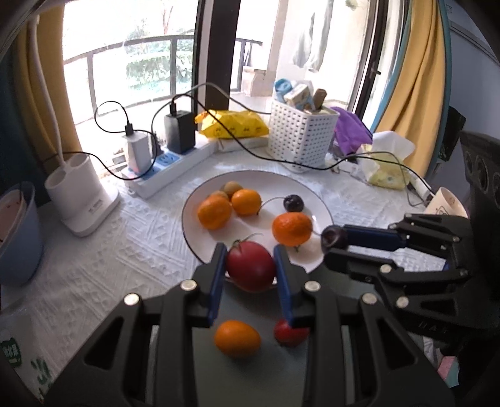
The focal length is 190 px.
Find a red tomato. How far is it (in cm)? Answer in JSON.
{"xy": [250, 270], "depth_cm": 10.0}
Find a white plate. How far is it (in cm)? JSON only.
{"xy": [275, 181], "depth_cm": 27.7}
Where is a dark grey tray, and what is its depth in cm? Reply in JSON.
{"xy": [246, 302], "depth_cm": 16.9}
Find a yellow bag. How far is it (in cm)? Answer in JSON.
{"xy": [234, 124], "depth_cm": 34.2}
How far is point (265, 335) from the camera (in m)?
0.144
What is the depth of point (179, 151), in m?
0.298
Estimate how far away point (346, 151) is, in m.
0.379
